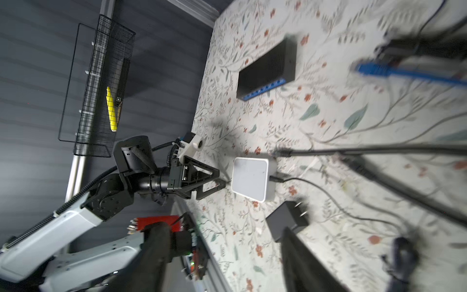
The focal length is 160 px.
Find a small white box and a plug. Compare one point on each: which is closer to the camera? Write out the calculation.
Small white box: pixel (252, 171), depth ≈ 30.8 cm
Plug: pixel (287, 216), depth ≈ 22.3 cm
Comparison: 22.3 < 30.8
Closer: plug
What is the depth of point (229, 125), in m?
0.452
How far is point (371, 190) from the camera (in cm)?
17.2
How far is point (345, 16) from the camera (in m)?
0.227
